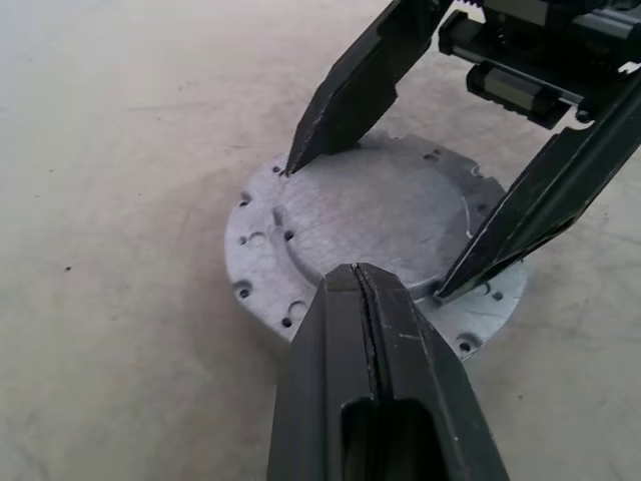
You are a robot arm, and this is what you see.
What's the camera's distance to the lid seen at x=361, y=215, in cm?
Roughly 14.1 cm from the viewpoint.
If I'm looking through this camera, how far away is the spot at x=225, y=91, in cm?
Depth: 23.1 cm.
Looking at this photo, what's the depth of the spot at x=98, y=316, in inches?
Somewhere near 5.8 in.
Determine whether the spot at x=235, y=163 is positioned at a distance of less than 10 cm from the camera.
No
